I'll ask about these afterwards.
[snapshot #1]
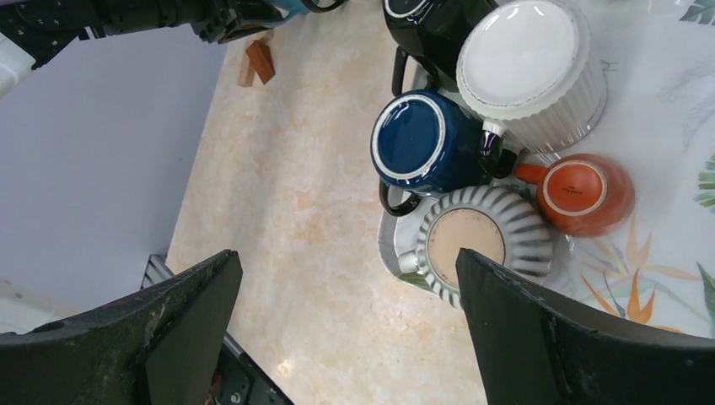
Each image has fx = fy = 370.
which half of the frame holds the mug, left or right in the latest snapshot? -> right
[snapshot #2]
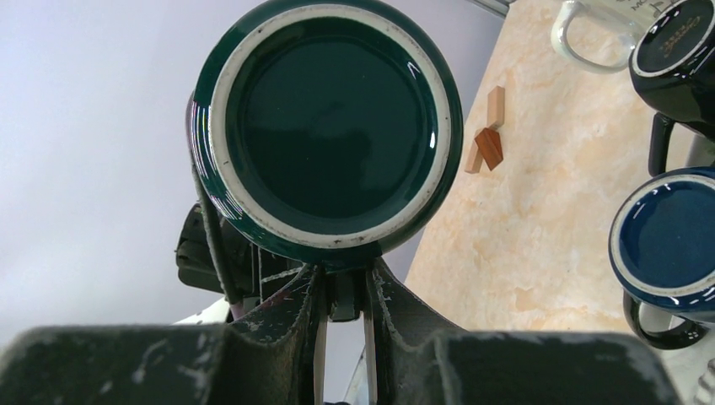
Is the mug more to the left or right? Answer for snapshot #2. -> right
